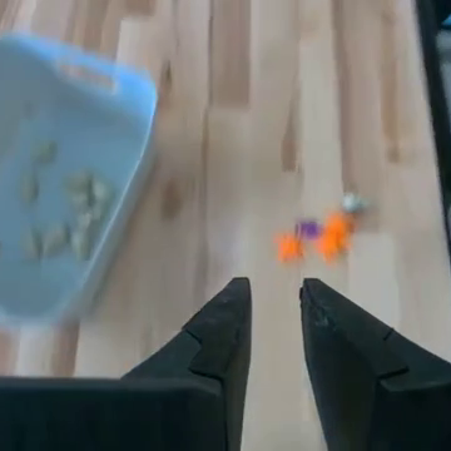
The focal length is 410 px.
12 centimeters forward along the gripper axis — would that still leave it short of the trinkets at <333, 236>?
Answer: yes
For the next grasp on the trinkets at <333, 236>, shift left or shift right?
Answer: right
